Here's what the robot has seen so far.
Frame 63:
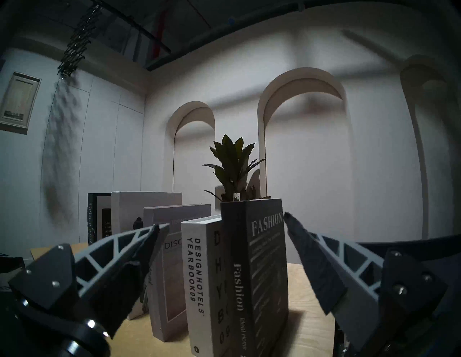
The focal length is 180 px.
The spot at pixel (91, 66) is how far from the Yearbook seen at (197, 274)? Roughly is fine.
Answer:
2.7 meters
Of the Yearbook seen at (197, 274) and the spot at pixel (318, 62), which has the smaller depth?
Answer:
the Yearbook seen at (197, 274)
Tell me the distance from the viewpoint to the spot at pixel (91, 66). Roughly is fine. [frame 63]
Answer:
1.7 meters
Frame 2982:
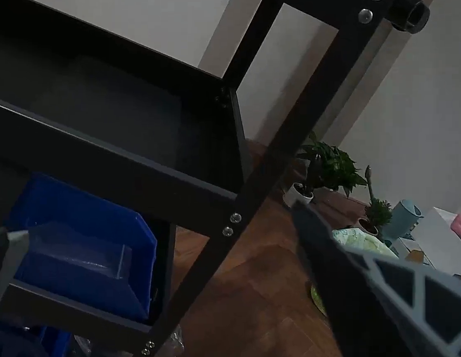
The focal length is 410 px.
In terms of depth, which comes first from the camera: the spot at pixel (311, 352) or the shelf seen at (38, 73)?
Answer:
the shelf seen at (38, 73)
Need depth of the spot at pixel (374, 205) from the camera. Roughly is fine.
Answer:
1.8 meters
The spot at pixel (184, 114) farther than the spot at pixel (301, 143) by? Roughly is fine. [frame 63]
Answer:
0.7 meters
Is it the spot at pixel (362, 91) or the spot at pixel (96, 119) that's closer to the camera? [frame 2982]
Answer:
the spot at pixel (96, 119)
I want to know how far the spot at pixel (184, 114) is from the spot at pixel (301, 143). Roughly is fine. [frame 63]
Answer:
1.6 meters
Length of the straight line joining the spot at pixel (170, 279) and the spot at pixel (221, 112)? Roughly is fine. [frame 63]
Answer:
1.8 meters
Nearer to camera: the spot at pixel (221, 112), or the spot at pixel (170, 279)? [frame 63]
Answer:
the spot at pixel (170, 279)
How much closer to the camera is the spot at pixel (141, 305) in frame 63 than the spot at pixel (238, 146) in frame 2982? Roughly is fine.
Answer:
0.2 meters
